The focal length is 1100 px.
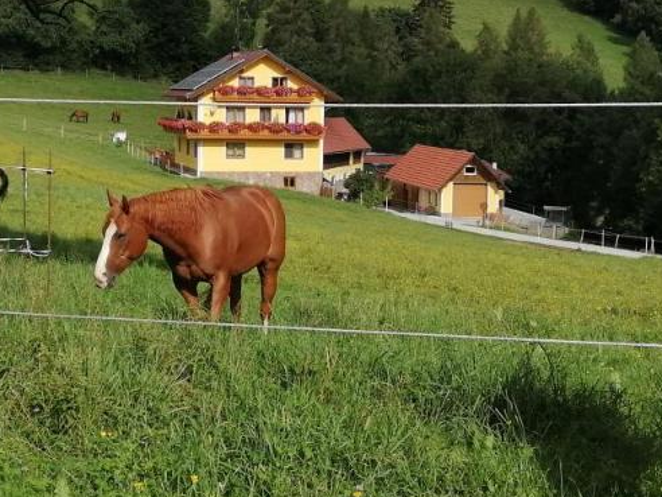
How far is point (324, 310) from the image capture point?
1035 centimetres

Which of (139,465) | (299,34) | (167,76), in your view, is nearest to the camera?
(139,465)

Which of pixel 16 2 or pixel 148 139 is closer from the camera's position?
pixel 148 139

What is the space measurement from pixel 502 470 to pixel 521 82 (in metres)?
49.3

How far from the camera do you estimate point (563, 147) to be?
33393mm

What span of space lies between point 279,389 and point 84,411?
123 centimetres

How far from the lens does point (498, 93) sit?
48.1 meters

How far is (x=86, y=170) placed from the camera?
1442 cm

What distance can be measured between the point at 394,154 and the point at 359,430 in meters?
15.8

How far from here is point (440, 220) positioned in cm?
1636

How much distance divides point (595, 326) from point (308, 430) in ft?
17.0

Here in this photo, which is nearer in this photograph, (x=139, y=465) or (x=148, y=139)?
(x=139, y=465)

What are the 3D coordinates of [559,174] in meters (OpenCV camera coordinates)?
(6.81, -2.26, 33.46)

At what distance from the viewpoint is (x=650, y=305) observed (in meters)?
15.1

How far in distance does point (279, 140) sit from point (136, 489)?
5.66m

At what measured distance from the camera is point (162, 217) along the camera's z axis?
8.74 meters

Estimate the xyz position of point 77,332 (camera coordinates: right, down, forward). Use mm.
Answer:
(-1759, 574, 7600)

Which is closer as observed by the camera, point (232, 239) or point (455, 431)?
point (455, 431)

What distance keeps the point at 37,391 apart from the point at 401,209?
33.2 feet

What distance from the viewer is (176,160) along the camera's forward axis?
12.2 meters

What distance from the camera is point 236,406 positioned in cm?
692

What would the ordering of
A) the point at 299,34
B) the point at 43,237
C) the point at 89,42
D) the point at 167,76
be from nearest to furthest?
the point at 43,237 < the point at 89,42 < the point at 167,76 < the point at 299,34

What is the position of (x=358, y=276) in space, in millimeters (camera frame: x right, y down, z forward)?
(359, 365, 14932)
